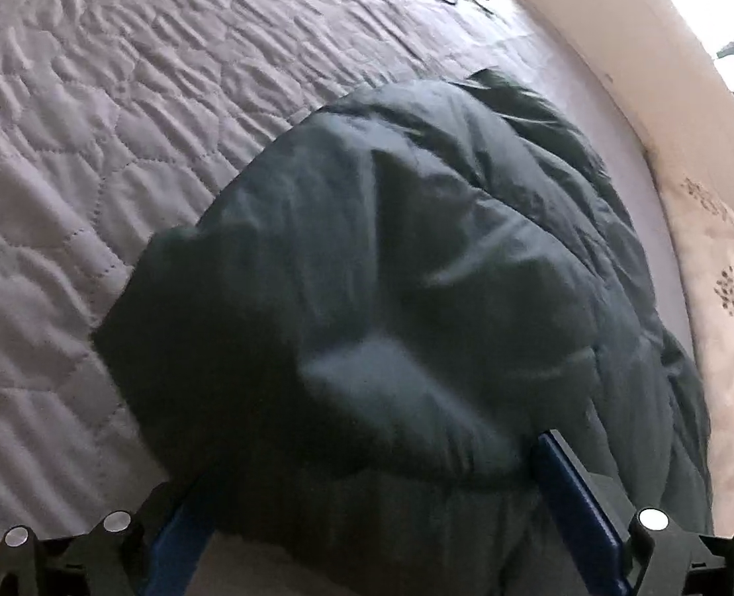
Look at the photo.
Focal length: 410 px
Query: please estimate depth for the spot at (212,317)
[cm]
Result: The distance between the lens and the spot at (212,317) is 7.3 cm.
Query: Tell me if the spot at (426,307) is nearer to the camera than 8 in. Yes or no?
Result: yes
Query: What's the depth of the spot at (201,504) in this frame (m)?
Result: The depth of the spot at (201,504) is 0.082 m.
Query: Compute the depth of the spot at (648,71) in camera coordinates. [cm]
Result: Relative to the camera, the spot at (648,71) sits at a depth of 124.1 cm.
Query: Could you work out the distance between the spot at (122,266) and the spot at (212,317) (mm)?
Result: A straight line from the spot at (122,266) to the spot at (212,317) would be 78 mm long.
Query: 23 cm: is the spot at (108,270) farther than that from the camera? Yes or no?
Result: no
